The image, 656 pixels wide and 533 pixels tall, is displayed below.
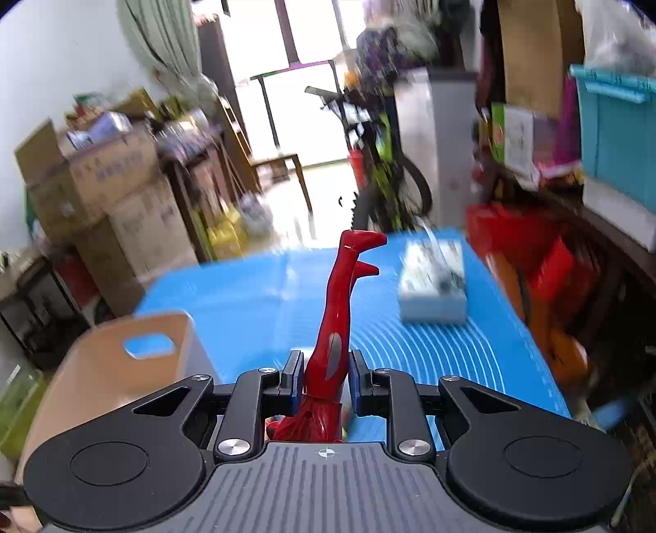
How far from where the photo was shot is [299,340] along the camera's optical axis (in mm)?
413

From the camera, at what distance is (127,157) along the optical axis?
827 millimetres

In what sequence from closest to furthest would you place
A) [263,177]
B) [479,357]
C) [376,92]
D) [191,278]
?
[479,357] → [191,278] → [376,92] → [263,177]

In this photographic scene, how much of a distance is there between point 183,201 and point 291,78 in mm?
2113

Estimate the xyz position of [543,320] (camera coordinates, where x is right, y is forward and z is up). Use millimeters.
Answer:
(508, 584, -75)

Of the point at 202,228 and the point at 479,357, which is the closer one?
the point at 479,357

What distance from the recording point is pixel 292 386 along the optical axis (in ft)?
0.312

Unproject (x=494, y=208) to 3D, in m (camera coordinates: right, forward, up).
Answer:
(0.628, 0.997, 0.300)

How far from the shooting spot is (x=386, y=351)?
0.366 meters

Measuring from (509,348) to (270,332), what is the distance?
32.7 cm

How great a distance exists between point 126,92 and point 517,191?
204.9 cm

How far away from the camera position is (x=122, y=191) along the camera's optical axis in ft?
2.693

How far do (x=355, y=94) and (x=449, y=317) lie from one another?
3.725ft

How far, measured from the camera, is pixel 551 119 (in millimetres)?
611

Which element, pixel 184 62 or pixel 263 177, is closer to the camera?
pixel 184 62

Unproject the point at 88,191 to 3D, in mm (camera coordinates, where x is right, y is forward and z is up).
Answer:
(-702, 669, 285)

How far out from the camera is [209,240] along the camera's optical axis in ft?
4.772

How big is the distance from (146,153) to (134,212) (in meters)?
0.263

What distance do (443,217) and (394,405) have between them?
59.51 inches

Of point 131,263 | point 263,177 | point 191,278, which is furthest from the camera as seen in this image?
point 263,177

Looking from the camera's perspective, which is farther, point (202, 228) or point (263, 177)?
point (263, 177)

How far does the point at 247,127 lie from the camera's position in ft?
6.880

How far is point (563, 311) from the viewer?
0.667 m
